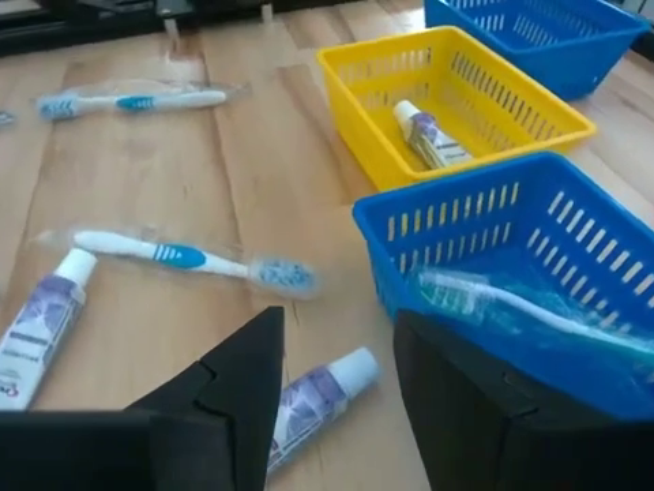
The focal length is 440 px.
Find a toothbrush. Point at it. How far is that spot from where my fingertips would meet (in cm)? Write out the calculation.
Where the fingertips would meet: at (349, 323), depth ≈ 10.9 cm
Toothbrush: at (63, 107), depth ≈ 37.3 cm
Ahead = object depth − fingertip depth = 37.3 − 10.9 = 26.4 cm
Right of the fingertips ≈ -21.7 cm
Down from the fingertips ≈ -13.9 cm
Total distance = √(ahead² + right² + down²) = √(26.4² + (-21.7)² + (-13.9)²) = 36.9 cm
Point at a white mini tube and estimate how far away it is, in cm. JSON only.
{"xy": [3, 388], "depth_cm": 20.6}
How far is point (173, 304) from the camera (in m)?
0.243
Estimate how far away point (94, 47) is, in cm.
47.5
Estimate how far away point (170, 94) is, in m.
0.379
